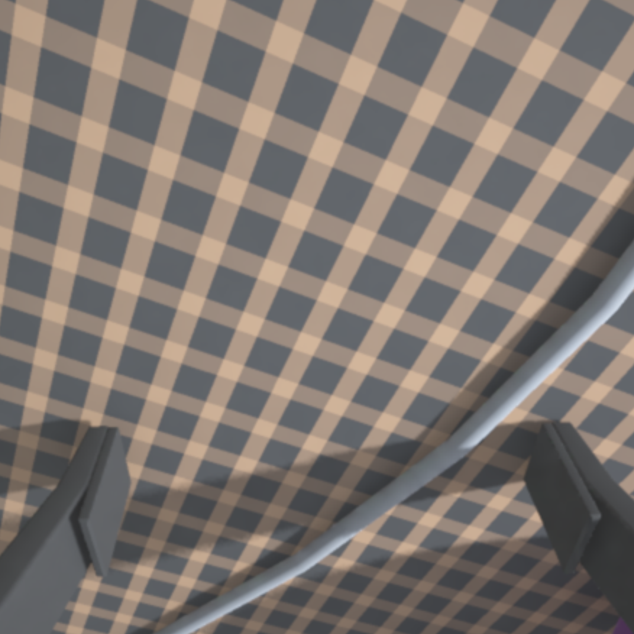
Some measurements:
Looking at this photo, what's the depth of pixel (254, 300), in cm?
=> 11.5cm
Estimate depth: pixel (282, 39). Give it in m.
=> 0.092m
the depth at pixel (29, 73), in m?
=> 0.093m
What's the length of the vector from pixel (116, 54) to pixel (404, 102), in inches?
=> 1.8in
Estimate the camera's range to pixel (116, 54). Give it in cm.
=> 9.2cm
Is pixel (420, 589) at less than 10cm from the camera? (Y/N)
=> N
